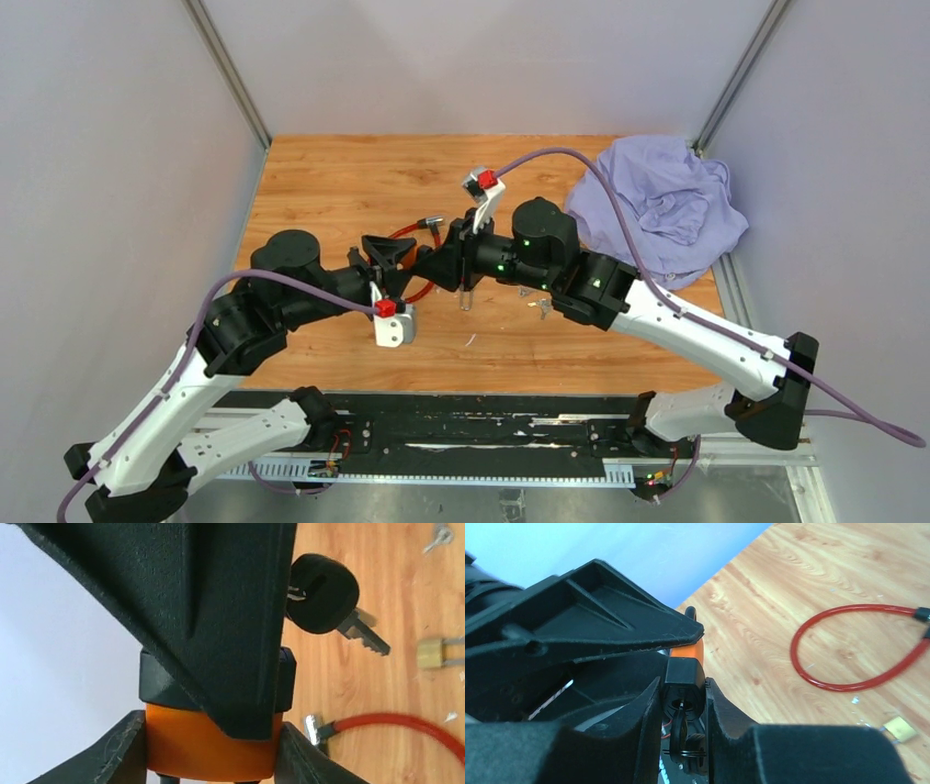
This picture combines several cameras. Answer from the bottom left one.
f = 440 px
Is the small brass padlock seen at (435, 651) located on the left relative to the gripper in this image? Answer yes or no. No.
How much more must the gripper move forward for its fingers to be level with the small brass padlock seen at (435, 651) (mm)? 218 millimeters.
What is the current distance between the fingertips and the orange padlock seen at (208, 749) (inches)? 0.8 inches.
